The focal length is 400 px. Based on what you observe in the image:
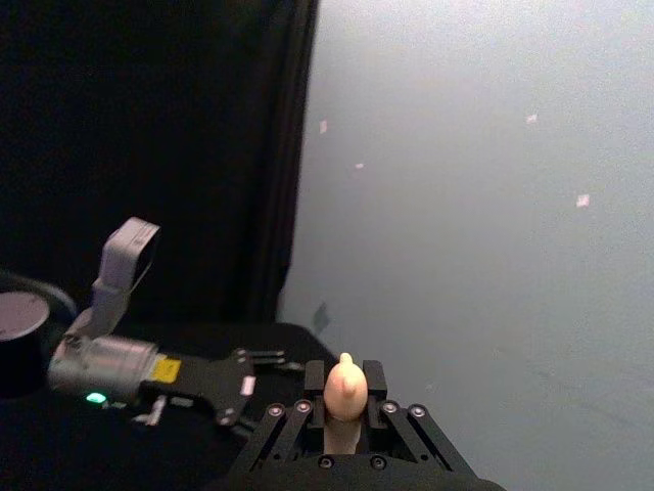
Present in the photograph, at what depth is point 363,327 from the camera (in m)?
0.719

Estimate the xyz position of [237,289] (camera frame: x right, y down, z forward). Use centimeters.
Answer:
(-22.5, 11.4, 103.7)

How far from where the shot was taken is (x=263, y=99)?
96.9 cm

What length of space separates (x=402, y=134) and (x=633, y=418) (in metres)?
0.475

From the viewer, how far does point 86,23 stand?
782mm

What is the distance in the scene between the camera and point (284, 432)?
13.6 centimetres

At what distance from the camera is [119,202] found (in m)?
0.868

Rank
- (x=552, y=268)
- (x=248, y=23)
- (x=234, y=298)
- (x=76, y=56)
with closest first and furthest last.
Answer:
(x=552, y=268) < (x=76, y=56) < (x=248, y=23) < (x=234, y=298)

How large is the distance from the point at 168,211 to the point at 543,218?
77.1 cm

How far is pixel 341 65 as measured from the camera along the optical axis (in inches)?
33.53

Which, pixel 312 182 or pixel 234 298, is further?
pixel 234 298

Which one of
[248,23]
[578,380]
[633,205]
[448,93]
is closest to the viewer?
[633,205]

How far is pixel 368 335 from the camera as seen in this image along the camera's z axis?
70.4 centimetres

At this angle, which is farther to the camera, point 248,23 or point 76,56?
point 248,23

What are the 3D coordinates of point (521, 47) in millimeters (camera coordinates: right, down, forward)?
(230, -232, 467)

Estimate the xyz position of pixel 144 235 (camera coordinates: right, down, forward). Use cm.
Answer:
(-13.2, -0.7, 29.4)

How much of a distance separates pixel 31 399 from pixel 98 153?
51.4 cm

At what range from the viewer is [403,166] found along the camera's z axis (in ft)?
2.132

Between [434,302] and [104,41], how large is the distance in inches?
31.80

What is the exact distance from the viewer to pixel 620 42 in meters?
0.373

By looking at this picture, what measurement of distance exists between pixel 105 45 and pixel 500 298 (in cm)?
86.4

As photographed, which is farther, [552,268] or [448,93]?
[448,93]

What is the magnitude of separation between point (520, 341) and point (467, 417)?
130 mm
